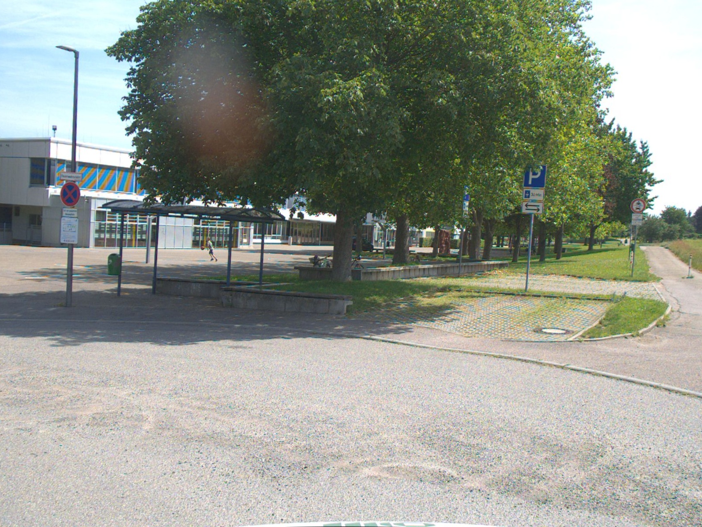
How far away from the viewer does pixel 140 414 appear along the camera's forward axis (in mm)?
6996

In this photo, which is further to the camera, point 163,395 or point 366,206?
point 366,206

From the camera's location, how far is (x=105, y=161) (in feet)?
196

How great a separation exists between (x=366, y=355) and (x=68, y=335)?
606 cm

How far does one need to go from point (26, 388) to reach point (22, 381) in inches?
16.6

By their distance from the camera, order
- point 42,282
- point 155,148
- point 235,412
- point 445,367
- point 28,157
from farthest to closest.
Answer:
point 28,157, point 42,282, point 155,148, point 445,367, point 235,412

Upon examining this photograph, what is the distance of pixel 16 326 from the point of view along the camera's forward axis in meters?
14.5

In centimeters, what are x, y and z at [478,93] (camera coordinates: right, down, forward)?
(261, -332, 1450)

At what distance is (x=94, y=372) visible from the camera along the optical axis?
30.8ft

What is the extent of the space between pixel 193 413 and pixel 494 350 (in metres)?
5.81

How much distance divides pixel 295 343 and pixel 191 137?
6005 mm

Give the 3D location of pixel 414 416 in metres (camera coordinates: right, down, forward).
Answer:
(0.61, 1.41, 6.87)

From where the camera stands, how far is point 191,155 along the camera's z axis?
16302mm

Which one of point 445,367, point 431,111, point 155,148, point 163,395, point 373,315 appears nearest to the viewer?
point 163,395

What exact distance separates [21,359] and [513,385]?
7.07 meters

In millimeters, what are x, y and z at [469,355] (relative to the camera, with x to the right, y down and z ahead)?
(1829, 1356, 10967)

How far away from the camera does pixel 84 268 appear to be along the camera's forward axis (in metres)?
32.0

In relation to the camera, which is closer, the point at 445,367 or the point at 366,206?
the point at 445,367

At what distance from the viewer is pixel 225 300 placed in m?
17.7

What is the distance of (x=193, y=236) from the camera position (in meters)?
62.5

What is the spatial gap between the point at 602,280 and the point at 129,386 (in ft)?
76.9

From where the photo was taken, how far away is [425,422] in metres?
6.50

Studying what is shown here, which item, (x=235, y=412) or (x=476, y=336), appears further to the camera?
(x=476, y=336)
